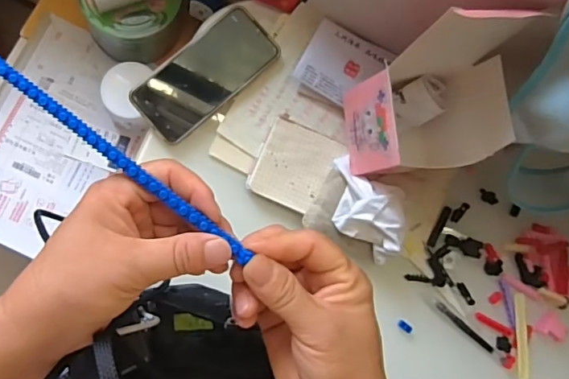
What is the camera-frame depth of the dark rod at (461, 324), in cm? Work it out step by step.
Edge pixels: (435, 302), (492, 353)
Physical size parallel to the image plane ≈ 8.2 cm
Size in pixels = √((492 − 435)² + (353 − 302)²) = 76 px
Focal length ≈ 480 px
Depth = focal length × physical size ÷ size in pixels = 480 × 8.2 ÷ 76 = 51.8 cm
